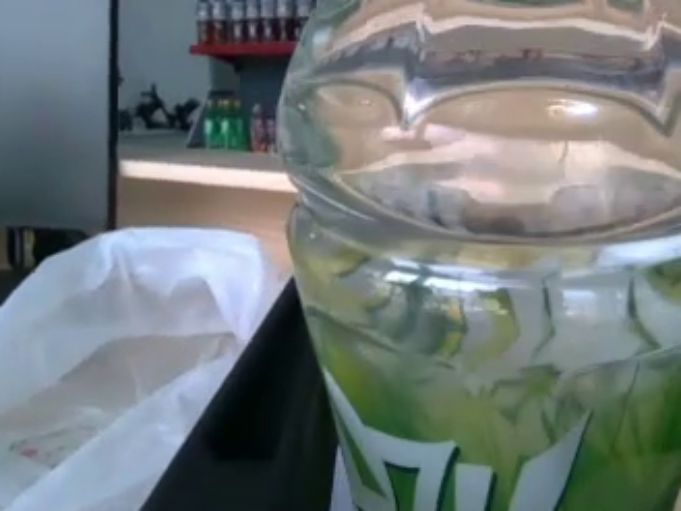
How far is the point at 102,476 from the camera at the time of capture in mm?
427

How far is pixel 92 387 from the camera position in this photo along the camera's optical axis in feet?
2.102

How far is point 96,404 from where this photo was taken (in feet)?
2.043

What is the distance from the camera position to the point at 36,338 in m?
0.616

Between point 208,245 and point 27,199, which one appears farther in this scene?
point 27,199

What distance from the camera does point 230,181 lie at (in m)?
0.760

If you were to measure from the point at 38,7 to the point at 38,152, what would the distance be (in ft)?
0.536

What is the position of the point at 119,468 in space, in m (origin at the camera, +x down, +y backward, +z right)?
(0.128, -0.431, -0.129)

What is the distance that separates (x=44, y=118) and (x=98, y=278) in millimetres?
307

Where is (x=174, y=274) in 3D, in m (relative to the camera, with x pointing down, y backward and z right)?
(0.018, -0.666, -0.148)

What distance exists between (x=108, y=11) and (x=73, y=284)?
0.344 meters

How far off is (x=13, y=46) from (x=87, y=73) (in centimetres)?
10.5

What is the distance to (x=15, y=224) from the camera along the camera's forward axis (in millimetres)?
902

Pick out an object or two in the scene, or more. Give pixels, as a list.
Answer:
- bottle [530, 325]

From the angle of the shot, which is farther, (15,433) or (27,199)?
(27,199)

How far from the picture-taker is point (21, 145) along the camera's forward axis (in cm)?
89.5

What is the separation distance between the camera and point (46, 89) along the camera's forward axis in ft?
2.884
